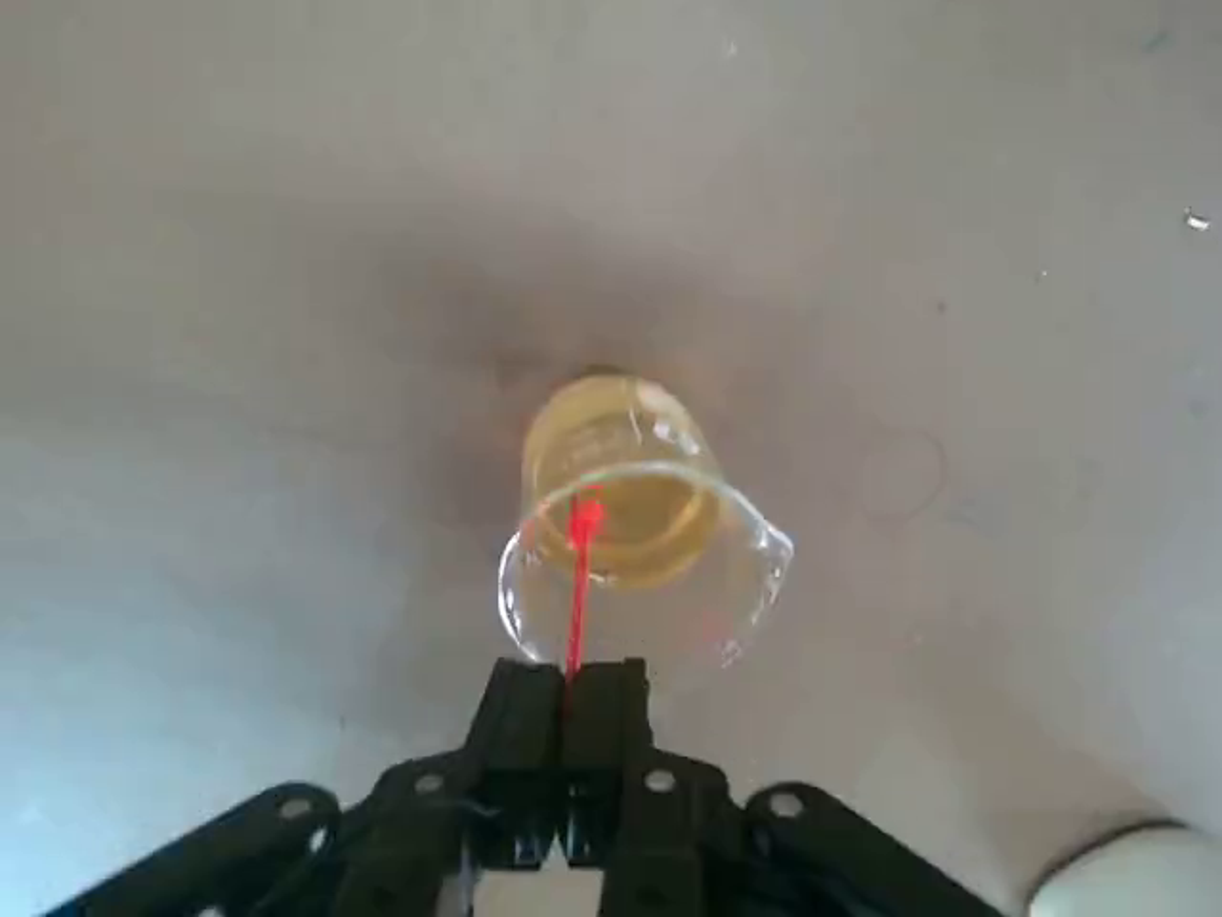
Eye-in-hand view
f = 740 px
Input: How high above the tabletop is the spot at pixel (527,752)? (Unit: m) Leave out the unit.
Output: 0.19
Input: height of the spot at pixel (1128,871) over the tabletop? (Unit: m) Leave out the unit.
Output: 0.02
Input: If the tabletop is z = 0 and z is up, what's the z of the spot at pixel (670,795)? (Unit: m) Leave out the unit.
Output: 0.20
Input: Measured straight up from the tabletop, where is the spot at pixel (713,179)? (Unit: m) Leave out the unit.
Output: 0.00
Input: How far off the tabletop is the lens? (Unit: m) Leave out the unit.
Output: 0.27
